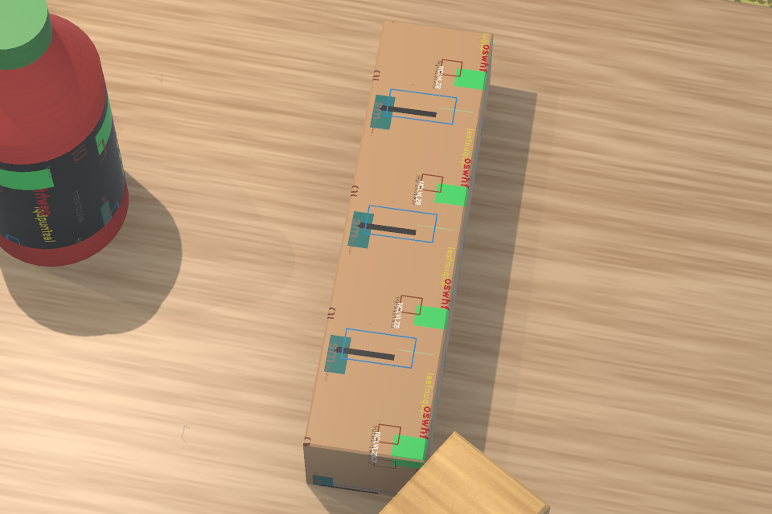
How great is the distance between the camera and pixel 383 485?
82.4cm

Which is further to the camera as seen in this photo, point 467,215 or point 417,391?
point 467,215

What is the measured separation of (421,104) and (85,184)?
0.445ft

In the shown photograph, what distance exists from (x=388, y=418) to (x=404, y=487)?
3.0cm

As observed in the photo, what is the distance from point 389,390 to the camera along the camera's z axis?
0.81 m

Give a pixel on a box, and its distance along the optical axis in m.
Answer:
(399, 260), 0.836 m

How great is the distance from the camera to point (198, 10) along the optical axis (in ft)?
3.07

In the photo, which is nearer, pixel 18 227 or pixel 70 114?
pixel 70 114

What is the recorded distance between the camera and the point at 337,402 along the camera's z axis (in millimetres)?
809

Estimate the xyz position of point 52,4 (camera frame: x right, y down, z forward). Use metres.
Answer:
(-0.141, -0.107, 0.938)

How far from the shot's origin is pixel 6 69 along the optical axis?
777mm

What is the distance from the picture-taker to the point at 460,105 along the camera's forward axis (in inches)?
34.19

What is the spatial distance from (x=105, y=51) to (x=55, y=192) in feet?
0.38

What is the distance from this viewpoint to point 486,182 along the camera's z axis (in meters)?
0.90

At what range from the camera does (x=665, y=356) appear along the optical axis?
2.822 feet

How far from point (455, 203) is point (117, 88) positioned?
0.532ft

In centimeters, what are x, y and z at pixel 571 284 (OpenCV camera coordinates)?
(7.3, 1.1, 87.5)
